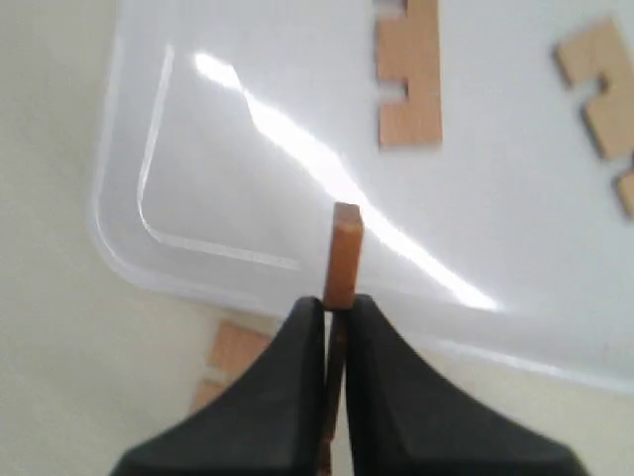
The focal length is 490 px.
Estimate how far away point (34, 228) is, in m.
0.207
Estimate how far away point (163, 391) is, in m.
0.209
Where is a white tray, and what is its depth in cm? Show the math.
Pixel: (219, 198)
Edges: (91, 196), (614, 196)
Apparent size = 614 - 91 = 523 px
Real size ≈ 22.2 cm
Distance from the camera = focal length * real size / apparent size = 490 * 22.2 / 523 = 20.8 cm
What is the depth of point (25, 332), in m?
0.208
